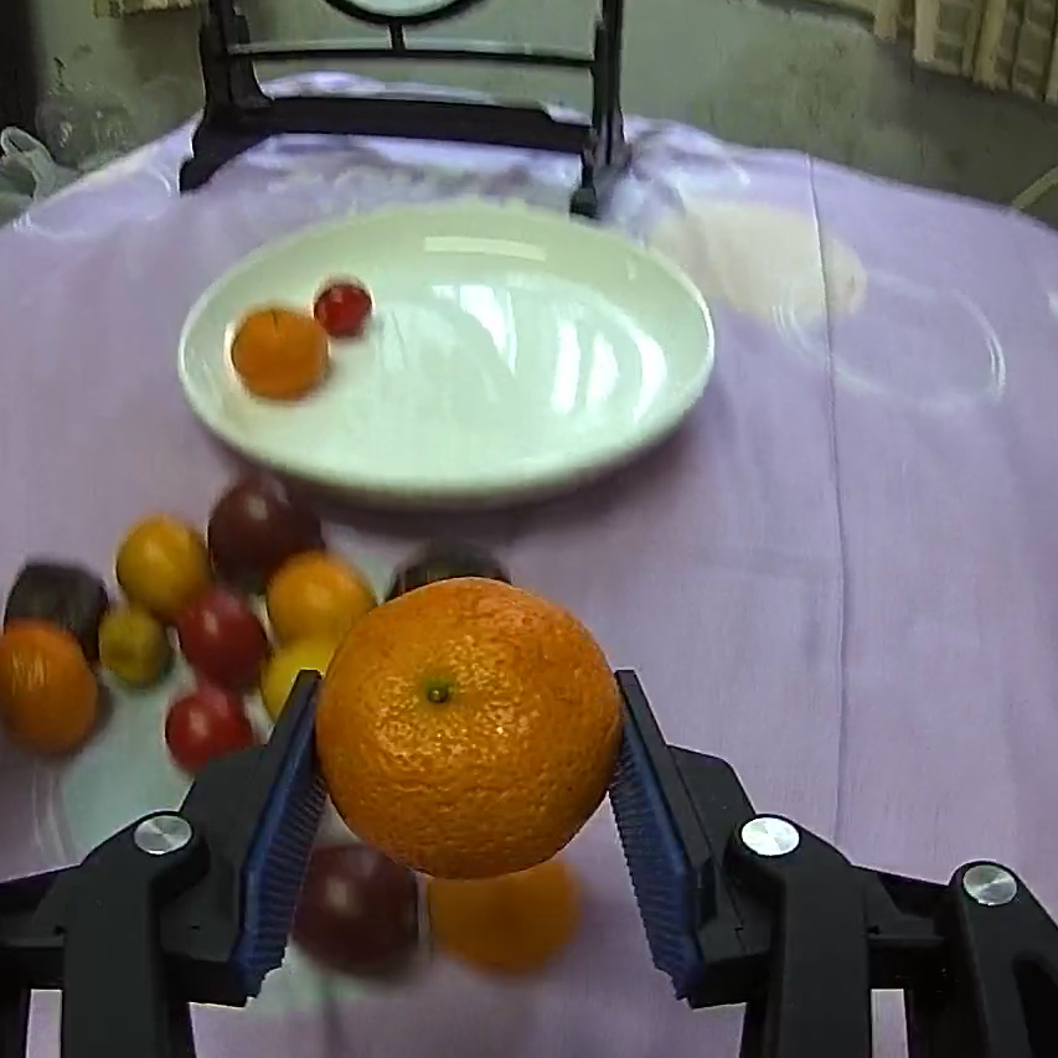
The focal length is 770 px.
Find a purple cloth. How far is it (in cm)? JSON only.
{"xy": [937, 573], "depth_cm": 27.0}
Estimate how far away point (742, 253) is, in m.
0.456
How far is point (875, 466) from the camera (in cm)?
31.6
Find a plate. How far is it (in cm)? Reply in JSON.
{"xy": [530, 349], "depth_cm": 37.8}
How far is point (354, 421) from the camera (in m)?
0.340
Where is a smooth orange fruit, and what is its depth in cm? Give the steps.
Pixel: (275, 344)
Edge pixels: (230, 353), (329, 353)
Apparent size = 329 - 230 = 99 px
Real size ≈ 4.6 cm
Distance from the camera = focal length * real size / apparent size = 770 * 4.6 / 99 = 35.8 cm
